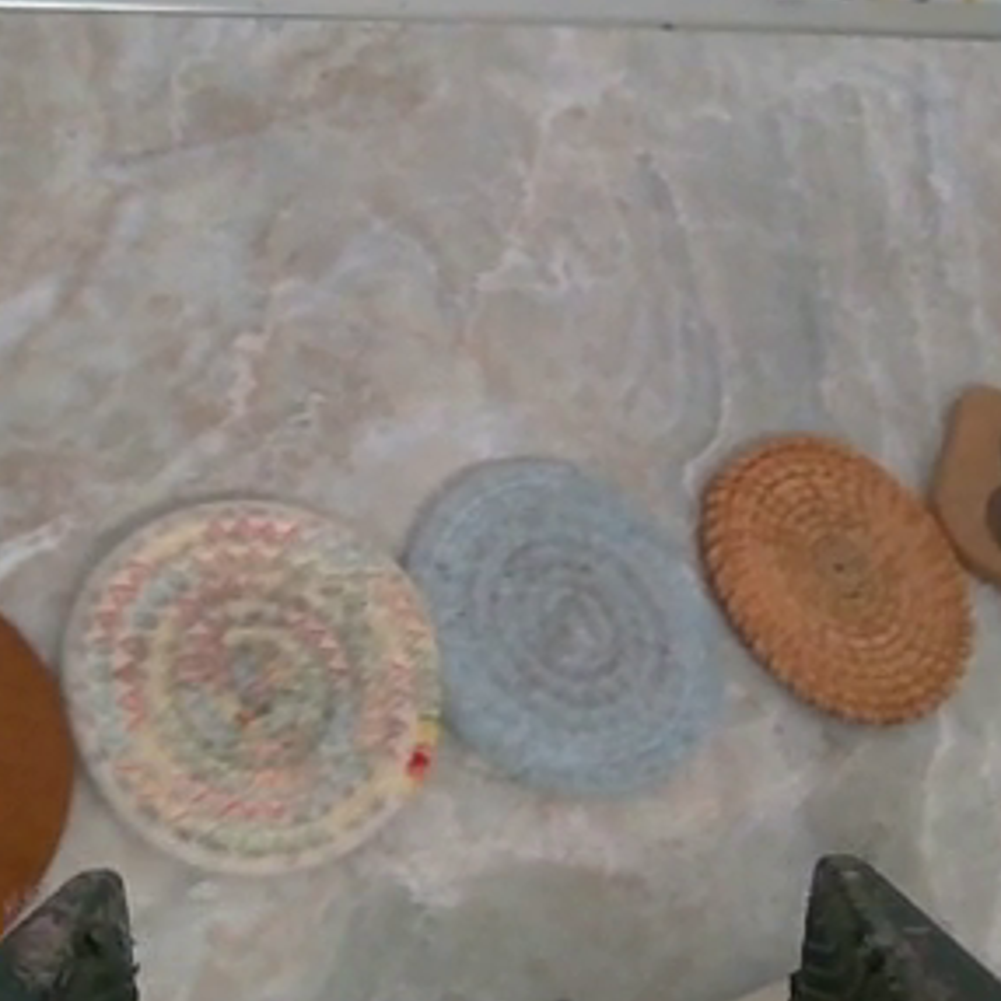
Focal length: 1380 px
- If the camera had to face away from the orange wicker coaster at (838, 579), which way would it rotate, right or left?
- left
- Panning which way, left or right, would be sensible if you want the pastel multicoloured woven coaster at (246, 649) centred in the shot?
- left
